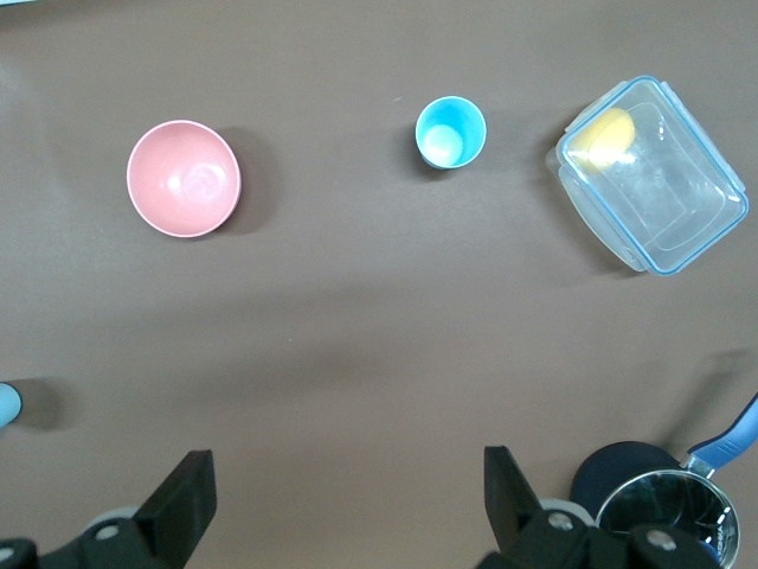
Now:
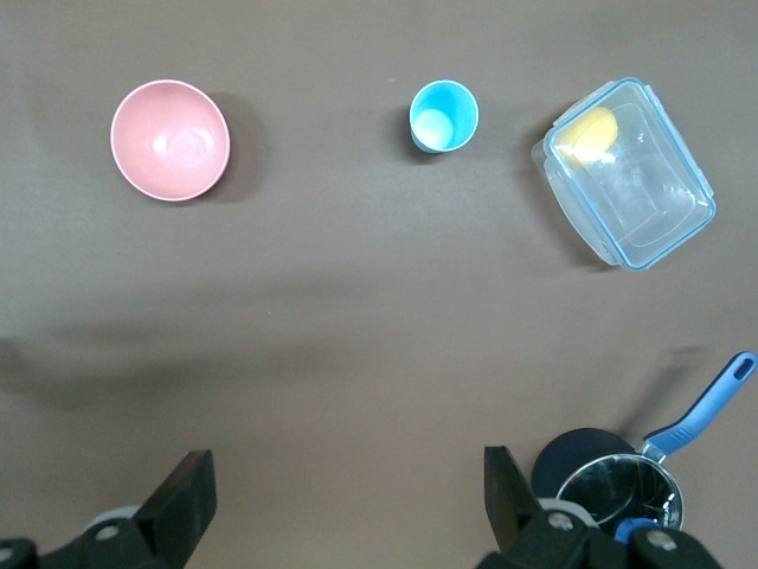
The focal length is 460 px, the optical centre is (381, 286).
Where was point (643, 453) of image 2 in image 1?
[689, 468]
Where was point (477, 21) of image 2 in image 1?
[480, 33]
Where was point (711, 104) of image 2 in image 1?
[736, 94]
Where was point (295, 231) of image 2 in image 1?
[311, 257]
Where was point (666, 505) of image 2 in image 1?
[720, 521]
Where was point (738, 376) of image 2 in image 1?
out of view
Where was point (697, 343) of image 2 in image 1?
[740, 346]
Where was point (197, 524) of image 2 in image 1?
on the gripper
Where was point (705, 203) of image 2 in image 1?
[736, 198]
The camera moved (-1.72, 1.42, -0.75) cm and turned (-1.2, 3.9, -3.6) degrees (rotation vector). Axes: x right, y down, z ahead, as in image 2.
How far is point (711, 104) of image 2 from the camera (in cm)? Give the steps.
In image 1: (736, 94)
Lens distortion: small
With the camera's turn undone = (736, 94) rotated by (1.2, -3.9, 3.6) degrees = (702, 113)
Parallax in x = 702 - 711 = -9 px, too small to triangulate
Estimated depth ≈ 59.2 cm
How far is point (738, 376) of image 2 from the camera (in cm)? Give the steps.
In image 1: out of view, so can't triangulate
Estimated depth ≈ 54.9 cm
